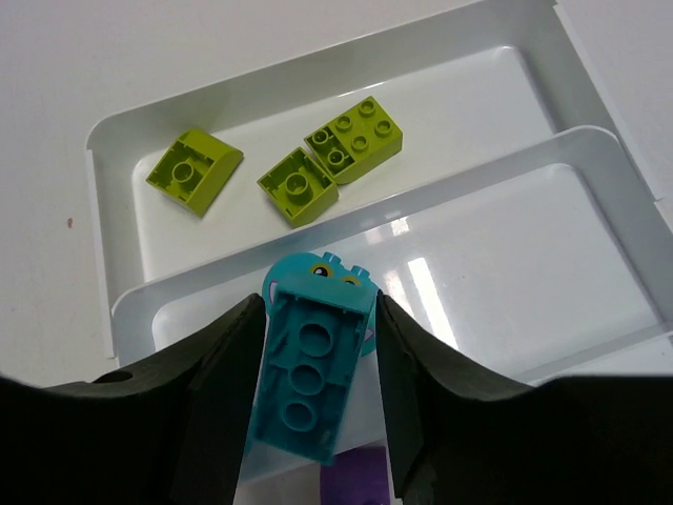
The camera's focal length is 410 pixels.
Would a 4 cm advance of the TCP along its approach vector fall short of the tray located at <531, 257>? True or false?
true
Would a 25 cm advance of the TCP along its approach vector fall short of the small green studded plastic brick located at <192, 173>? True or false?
false
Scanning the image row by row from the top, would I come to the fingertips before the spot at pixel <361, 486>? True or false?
True.
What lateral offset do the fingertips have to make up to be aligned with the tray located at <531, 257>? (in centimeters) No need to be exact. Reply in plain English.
With respect to the gripper tips, the lateral displacement of the tray located at <531, 257> is 11 cm right.
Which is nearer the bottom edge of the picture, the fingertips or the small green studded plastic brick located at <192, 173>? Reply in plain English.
The fingertips are nearer the bottom of the picture than the small green studded plastic brick located at <192, 173>.
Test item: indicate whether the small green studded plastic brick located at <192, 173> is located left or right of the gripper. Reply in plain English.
Relative to my fingers, the small green studded plastic brick located at <192, 173> is on my left.
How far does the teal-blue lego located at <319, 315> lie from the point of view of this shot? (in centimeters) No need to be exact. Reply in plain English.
The photo places the teal-blue lego located at <319, 315> at a depth of 16 cm.
